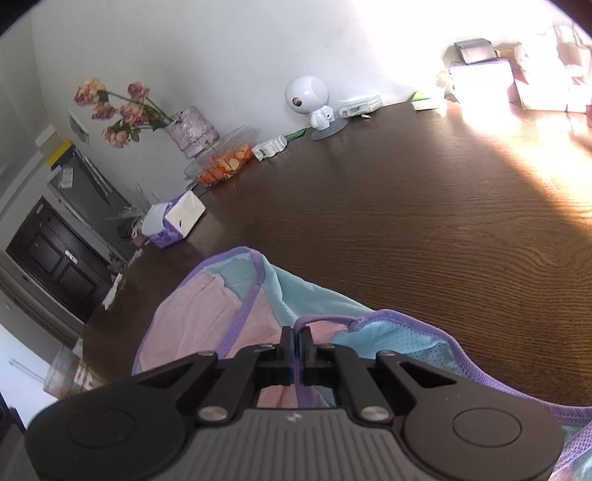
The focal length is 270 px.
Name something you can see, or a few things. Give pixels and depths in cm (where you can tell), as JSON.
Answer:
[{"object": "flower vase", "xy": [191, 128], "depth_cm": 74.1}, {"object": "clear food container", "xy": [226, 163]}, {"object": "tissue box", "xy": [174, 222], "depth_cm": 52.8}]

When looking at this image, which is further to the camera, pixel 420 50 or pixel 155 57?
pixel 155 57

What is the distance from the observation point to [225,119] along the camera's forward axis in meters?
0.734

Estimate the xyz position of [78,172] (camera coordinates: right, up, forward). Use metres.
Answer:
(-2.446, 1.092, 2.258)

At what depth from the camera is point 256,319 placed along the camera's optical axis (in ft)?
0.791

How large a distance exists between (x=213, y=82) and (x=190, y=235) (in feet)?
1.506

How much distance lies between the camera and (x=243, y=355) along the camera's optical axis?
0.290 ft

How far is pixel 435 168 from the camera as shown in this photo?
25.1 centimetres

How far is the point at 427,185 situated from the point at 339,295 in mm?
144

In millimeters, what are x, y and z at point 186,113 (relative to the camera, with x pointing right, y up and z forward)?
(-338, 485, 715)

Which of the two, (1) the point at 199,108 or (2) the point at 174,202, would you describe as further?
(1) the point at 199,108

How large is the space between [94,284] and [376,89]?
4.657 meters

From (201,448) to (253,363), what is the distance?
39mm

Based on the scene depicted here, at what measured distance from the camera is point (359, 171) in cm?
33.1

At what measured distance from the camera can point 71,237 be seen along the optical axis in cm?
333.0

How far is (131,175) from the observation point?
1.859m

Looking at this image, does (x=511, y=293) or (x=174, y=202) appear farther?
(x=174, y=202)

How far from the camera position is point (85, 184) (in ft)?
7.681
